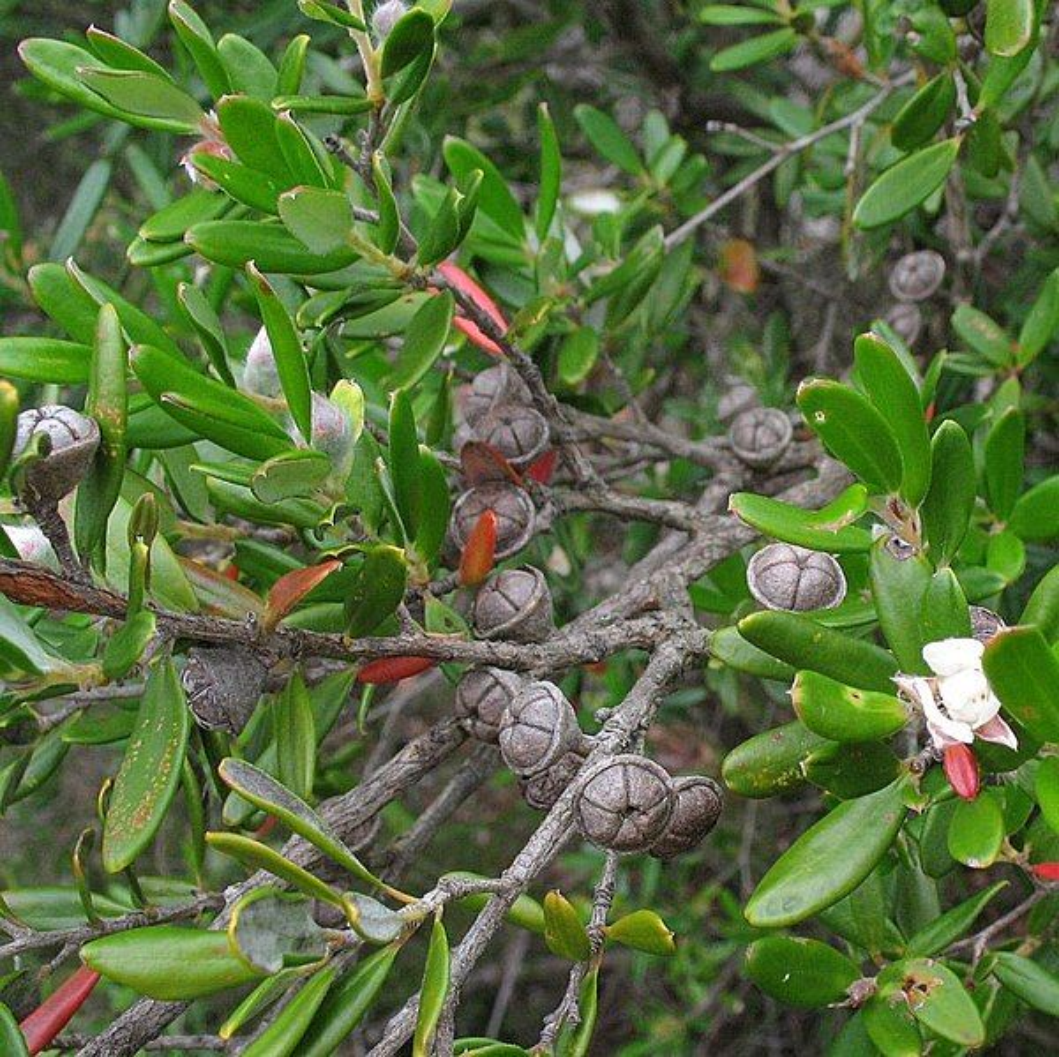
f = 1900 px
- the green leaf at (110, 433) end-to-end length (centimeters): 1.9
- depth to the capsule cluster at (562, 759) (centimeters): 16.1
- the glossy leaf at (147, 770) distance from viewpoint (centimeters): 14.9
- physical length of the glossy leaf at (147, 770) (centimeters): 1.7
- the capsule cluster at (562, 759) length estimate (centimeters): 2.4
